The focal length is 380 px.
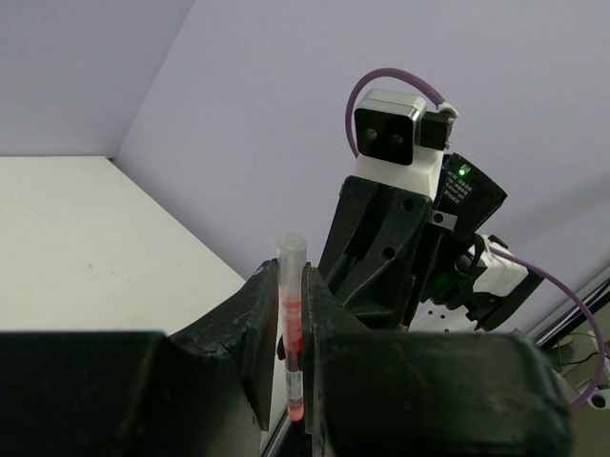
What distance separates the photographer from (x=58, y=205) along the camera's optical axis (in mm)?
680

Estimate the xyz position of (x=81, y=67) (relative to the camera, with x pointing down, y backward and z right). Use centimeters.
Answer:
(-31.4, -70.4, -42.5)

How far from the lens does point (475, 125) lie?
0.703m

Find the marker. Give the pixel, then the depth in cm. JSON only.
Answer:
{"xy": [292, 328], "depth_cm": 15.7}

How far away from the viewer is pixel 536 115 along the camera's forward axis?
66.8cm

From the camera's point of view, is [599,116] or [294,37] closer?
[599,116]

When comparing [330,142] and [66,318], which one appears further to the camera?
[330,142]

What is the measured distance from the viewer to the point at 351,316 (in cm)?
9.2

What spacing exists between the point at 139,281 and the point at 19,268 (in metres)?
0.176

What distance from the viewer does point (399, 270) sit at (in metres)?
0.227

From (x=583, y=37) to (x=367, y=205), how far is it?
0.657m

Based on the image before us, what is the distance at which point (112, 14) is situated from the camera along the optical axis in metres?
0.682

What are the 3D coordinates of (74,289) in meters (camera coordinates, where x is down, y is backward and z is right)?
(0.087, -0.558, -0.346)

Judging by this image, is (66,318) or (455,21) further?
(455,21)

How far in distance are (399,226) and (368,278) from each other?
0.038 metres

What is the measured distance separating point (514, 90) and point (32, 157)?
933 millimetres

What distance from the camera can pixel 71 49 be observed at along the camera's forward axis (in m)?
0.663

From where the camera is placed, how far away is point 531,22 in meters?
0.642
